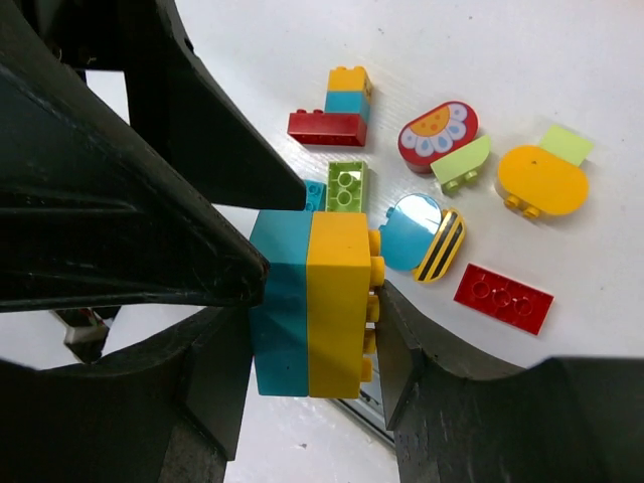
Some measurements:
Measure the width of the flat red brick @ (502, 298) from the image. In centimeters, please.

Something like 3.2 centimeters.

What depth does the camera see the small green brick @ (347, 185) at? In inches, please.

13.1 inches or so.

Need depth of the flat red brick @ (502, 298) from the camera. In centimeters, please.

That's 29.4 centimeters.

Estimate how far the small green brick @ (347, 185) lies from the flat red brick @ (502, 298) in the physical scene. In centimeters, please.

Roughly 15.0 centimeters in a straight line.

